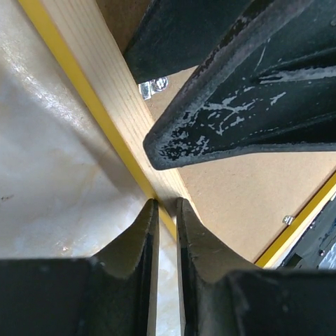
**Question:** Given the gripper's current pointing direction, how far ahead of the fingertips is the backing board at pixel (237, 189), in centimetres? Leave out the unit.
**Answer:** 3.6

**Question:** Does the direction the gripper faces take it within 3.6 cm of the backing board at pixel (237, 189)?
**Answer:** nope

